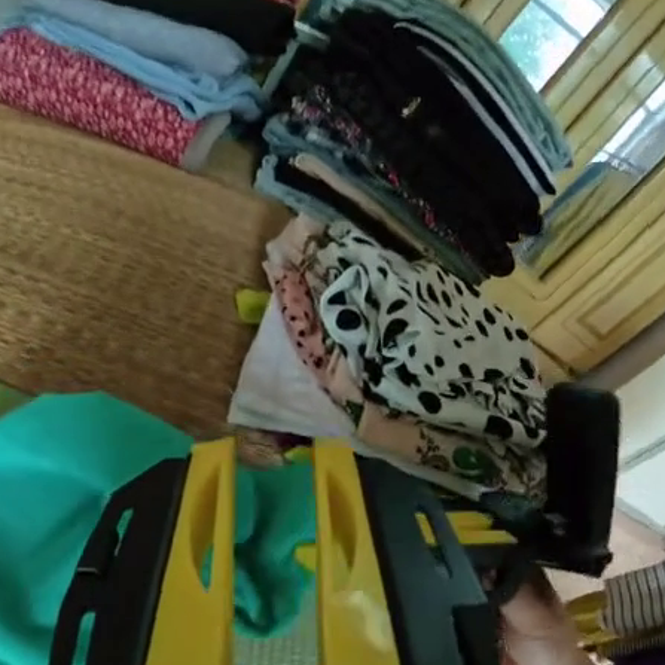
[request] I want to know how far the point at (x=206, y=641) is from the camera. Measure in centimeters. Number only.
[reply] 5.4
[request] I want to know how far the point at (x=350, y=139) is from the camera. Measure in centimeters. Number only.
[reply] 56.6
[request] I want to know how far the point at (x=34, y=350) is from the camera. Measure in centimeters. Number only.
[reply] 26.8
